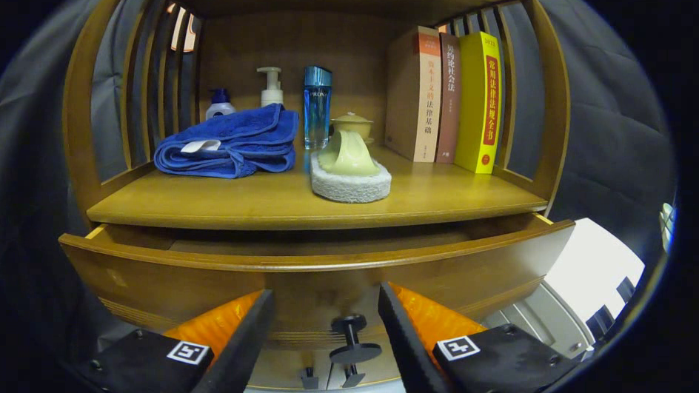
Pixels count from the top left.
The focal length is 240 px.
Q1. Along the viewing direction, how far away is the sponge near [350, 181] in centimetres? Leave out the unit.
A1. 21.0

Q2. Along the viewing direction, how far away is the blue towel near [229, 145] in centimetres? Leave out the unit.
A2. 26.0

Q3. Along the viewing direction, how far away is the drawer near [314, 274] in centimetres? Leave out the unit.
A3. 12.7

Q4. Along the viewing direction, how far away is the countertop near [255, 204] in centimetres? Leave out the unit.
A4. 19.9

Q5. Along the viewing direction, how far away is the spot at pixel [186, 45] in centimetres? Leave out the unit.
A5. 30.8

